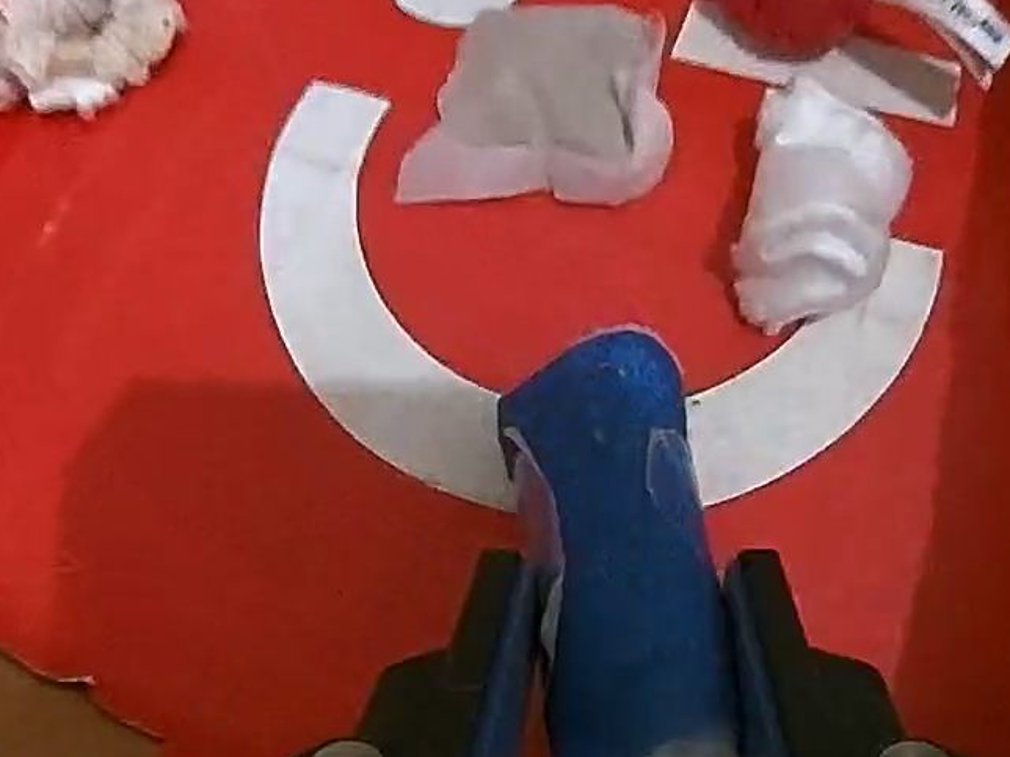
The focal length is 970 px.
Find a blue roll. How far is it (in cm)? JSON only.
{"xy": [598, 427], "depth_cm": 12.9}
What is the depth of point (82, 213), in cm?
18.4
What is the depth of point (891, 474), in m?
0.16
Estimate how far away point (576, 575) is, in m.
0.11
